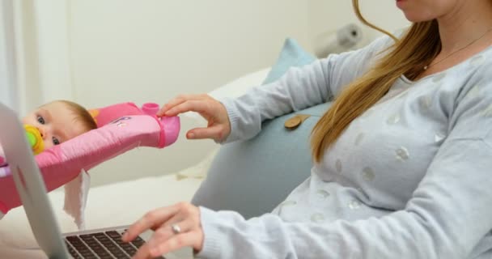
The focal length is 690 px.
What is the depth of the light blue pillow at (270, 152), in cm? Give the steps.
Opposite edges: (310, 53), (215, 210)
True size ≈ 30.6 cm
Size in the image = sqrt((310 - 215)^2 + (210 - 53)^2) = 184 px
Depth = focal length * true size / size in the image = 690 * 30.6 / 184 = 114.8 cm
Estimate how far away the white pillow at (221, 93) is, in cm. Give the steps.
Opposite edges: (187, 117), (269, 67)
True size ≈ 21.4 cm
Size in the image = sqrt((269 - 187)^2 + (117 - 67)^2) = 96 px
Depth = focal length * true size / size in the image = 690 * 21.4 / 96 = 153.8 cm
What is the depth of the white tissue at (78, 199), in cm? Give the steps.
Opposite edges: (86, 170), (77, 228)
True size ≈ 9.5 cm
Size in the image = sqrt((86 - 77)^2 + (228 - 170)^2) = 59 px
Depth = focal length * true size / size in the image = 690 * 9.5 / 59 = 111.1 cm
